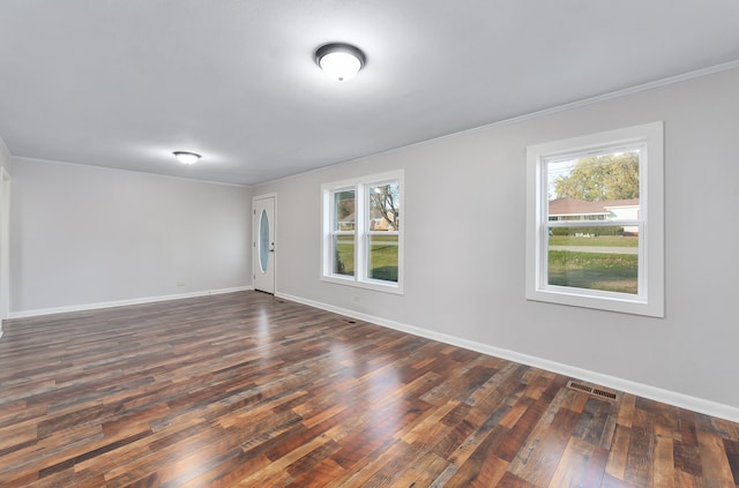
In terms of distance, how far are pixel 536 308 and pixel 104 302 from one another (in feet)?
21.9

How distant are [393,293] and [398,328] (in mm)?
470

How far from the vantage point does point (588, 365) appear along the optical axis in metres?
2.88

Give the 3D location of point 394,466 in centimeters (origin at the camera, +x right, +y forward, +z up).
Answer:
(14, 180, -123)

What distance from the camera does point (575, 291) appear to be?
3074 millimetres

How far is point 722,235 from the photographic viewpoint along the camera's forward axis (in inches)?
91.9

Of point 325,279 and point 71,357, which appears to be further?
point 325,279

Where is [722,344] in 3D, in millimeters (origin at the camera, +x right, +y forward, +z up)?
(2523, 2332, -718)

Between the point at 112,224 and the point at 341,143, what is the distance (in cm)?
446

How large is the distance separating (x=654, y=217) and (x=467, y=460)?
2.33 m

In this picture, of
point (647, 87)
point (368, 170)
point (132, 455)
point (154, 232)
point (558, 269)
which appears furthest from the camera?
point (154, 232)

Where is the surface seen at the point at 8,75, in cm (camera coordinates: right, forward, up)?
(-268, 243, 125)

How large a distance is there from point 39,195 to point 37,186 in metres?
0.14

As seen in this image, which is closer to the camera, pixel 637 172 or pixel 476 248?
pixel 637 172

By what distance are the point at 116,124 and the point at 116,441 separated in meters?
3.13

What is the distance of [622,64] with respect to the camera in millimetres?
2289

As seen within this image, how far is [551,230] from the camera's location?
3238 millimetres

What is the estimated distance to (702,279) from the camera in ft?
7.86

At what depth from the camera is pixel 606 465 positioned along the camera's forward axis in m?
1.82

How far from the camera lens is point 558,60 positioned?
88.4 inches

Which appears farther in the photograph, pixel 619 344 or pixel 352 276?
pixel 352 276

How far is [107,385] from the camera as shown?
273 centimetres

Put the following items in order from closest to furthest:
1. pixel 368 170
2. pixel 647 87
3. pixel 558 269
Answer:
pixel 647 87 → pixel 558 269 → pixel 368 170
